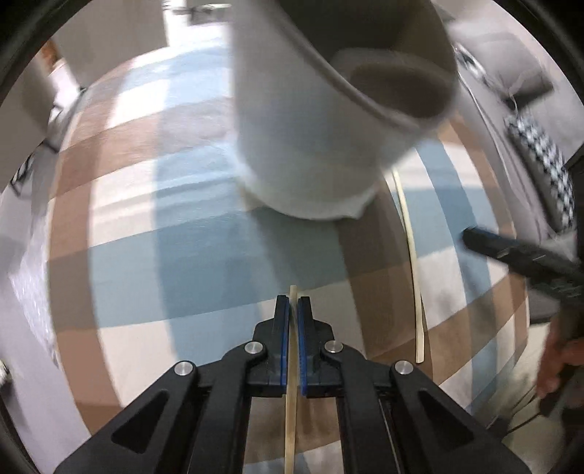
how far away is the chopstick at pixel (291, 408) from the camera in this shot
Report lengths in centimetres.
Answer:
12.5
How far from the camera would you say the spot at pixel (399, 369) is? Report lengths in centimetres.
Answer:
6.2
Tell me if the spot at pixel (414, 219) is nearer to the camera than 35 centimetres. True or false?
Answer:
True
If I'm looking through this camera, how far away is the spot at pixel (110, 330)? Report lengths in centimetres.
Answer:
12.2
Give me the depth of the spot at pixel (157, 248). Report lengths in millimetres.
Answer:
143
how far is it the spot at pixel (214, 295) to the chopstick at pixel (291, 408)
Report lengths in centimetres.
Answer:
9.5
